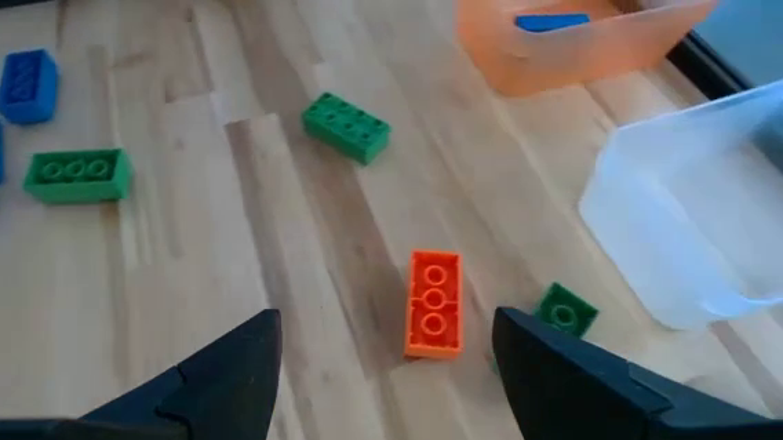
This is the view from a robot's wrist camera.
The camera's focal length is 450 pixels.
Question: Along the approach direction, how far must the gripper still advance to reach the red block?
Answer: 15 cm

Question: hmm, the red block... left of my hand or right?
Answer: Right

